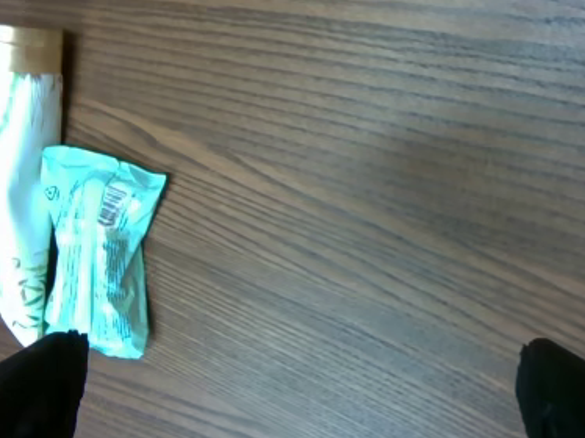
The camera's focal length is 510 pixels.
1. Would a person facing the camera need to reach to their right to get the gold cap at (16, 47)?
Yes
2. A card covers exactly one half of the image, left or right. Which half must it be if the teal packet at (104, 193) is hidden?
Left
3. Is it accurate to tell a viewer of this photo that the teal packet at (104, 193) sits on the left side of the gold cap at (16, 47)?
No
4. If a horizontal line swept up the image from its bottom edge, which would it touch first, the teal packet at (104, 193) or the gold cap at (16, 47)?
The teal packet
